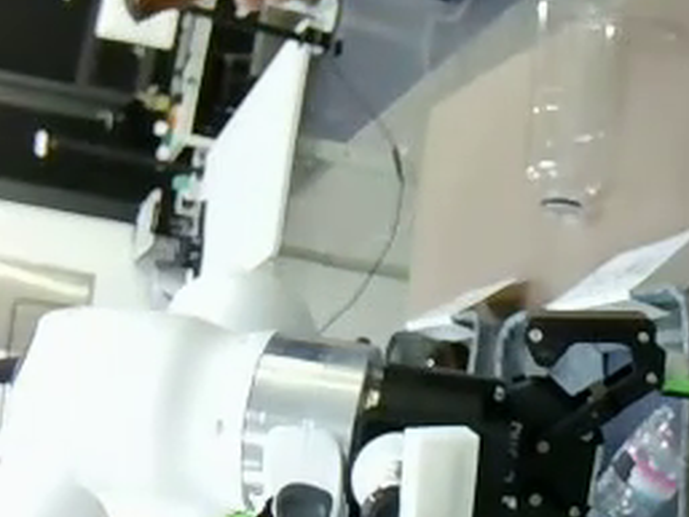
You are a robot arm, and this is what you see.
closest between the spot at [575, 266] and the spot at [63, 258]: the spot at [575, 266]
the spot at [52, 154] distance from viewpoint: 6.21 m
the spot at [194, 108] distance from viewpoint: 5.45 m
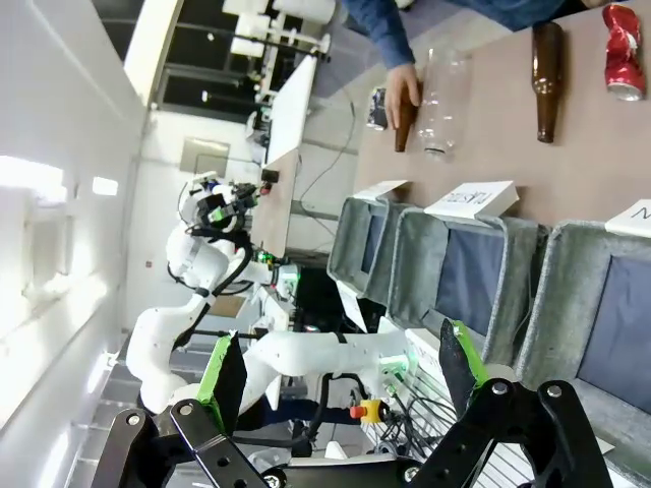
closest between the spot at [387, 425] and the spot at [172, 15]: the spot at [387, 425]
the spot at [496, 139] distance from viewpoint: 0.58 m
the spot at [145, 104] distance from viewpoint: 5.02 m
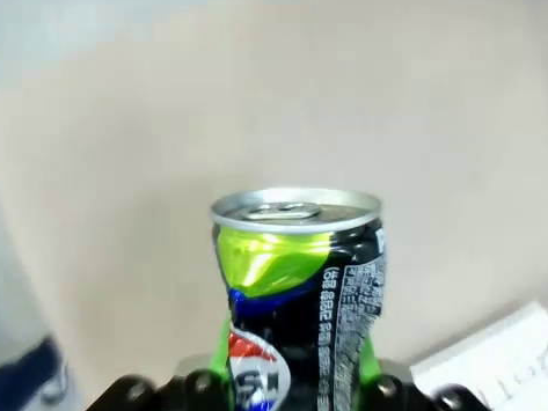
closest between the spot at [0, 255] and the spot at [341, 328]: the spot at [341, 328]
the spot at [255, 261] distance from viewpoint: 0.11 m
the spot at [107, 0] distance from viewpoint: 1.05 m
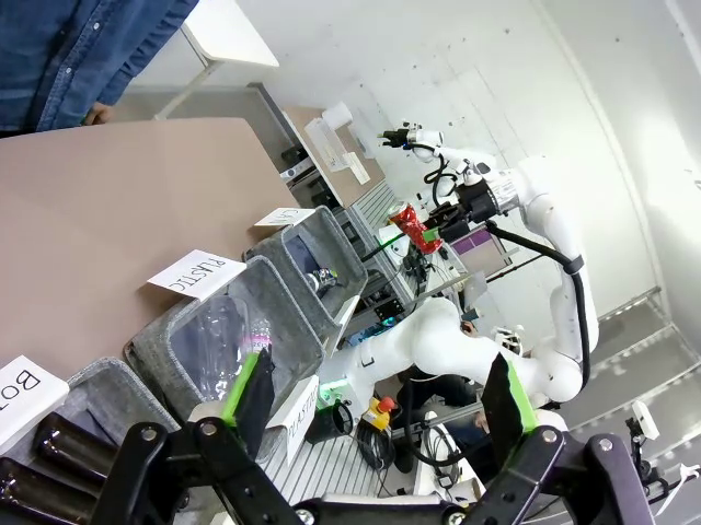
closest between the spot at [164, 393] and the spot at [589, 32]: the spot at [164, 393]
the spot at [48, 454] distance from viewpoint: 0.28 m
the spot at [688, 284] distance from viewpoint: 2.38 m
